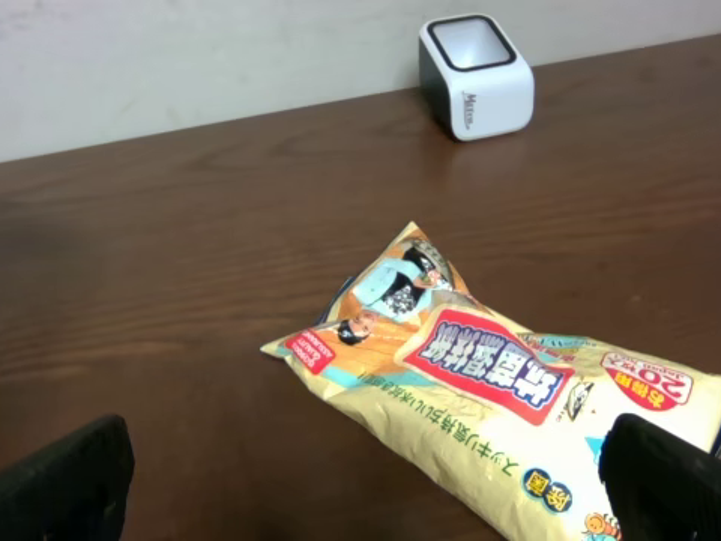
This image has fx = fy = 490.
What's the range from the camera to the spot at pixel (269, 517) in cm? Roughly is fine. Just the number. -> 22
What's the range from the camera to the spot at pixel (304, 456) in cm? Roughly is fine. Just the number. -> 25
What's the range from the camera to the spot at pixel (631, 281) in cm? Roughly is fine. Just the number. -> 32
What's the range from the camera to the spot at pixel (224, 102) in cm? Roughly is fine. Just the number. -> 56
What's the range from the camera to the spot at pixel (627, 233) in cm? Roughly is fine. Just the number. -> 36
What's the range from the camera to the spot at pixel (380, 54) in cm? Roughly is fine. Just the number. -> 57
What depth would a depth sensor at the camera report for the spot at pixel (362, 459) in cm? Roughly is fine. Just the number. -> 24
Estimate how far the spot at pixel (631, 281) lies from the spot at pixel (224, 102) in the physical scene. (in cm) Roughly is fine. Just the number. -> 46
